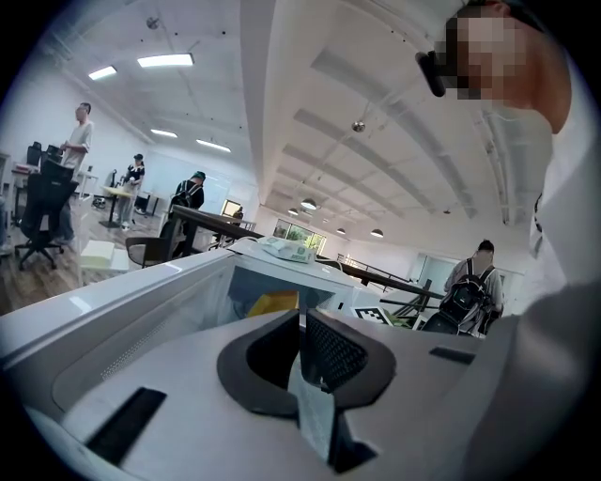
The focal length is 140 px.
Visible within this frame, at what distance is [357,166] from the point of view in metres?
3.78

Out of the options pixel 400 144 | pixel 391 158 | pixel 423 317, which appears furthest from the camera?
pixel 391 158

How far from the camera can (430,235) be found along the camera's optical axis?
413.1 cm

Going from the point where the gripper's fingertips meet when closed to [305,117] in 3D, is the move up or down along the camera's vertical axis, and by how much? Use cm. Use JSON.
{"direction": "up", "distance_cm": 284.8}

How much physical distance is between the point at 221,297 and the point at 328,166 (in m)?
4.94

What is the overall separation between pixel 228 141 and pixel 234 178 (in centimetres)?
136.3

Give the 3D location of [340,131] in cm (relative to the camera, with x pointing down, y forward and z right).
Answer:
(-251.4, 272.4, 87.1)

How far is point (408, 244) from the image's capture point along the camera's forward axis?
479.4 cm

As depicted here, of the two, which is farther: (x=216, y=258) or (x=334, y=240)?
(x=334, y=240)

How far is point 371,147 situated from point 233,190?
16.310 ft

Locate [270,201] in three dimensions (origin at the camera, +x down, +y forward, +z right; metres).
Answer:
(-1.871, 6.600, -1.521)

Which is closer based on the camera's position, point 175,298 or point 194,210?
point 175,298

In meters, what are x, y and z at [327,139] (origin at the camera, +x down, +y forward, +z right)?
(-2.559, 3.121, 0.628)

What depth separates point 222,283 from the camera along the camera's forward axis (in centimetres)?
26.9

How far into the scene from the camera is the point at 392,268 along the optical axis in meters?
5.24

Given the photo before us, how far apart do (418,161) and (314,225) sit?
186.47 inches

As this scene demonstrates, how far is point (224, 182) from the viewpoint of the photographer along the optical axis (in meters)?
4.79

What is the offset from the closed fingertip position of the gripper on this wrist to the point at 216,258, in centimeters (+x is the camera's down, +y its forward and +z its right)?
(-2.2, 10.4, -15.1)

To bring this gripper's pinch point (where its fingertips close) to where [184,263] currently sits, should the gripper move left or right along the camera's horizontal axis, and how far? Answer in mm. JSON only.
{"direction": "left", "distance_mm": 159}

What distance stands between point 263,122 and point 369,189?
457.6cm

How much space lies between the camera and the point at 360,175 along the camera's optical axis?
416.2cm

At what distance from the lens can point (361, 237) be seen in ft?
21.59

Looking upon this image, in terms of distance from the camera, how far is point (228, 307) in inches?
15.71

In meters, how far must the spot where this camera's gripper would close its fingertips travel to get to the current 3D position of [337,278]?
0.34

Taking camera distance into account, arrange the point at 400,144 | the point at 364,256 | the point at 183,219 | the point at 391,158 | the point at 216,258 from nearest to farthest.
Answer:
the point at 216,258
the point at 183,219
the point at 400,144
the point at 391,158
the point at 364,256

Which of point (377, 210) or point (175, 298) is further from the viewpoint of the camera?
point (377, 210)

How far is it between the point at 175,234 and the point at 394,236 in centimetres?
657.2
